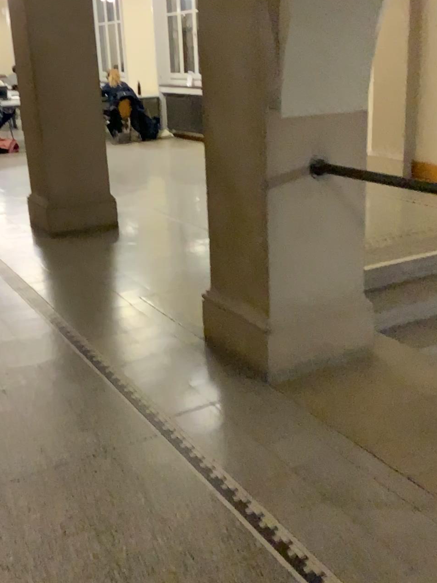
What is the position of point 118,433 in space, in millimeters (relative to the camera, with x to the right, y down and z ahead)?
(-391, 554, 2884)

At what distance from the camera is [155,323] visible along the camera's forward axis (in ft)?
13.2

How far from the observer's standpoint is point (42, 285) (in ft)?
15.3

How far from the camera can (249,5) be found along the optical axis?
2.85m

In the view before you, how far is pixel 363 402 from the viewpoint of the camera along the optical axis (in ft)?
9.98

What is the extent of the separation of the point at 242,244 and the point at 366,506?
52.2 inches

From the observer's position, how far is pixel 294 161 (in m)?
3.07

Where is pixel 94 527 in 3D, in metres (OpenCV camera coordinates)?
(-0.39, 0.74, 2.33)

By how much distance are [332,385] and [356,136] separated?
1.10 meters

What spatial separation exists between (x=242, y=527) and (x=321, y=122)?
168cm

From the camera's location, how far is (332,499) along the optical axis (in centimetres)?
239

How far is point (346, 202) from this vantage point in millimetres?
3265

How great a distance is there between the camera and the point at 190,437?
9.28 feet

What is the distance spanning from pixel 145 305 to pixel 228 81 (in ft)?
5.27

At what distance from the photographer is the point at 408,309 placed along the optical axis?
4.70 meters

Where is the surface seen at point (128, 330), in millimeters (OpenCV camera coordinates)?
(-480, 206, 3931)

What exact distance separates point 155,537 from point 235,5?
2.05 metres
